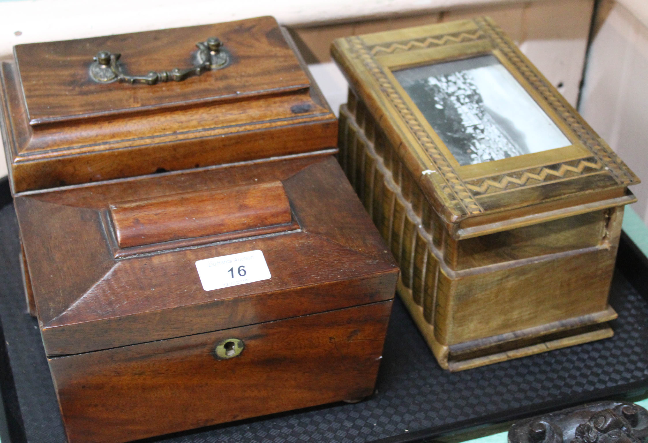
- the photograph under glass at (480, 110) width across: 7 centimetres
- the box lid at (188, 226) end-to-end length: 21 centimetres
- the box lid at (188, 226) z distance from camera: 72 centimetres
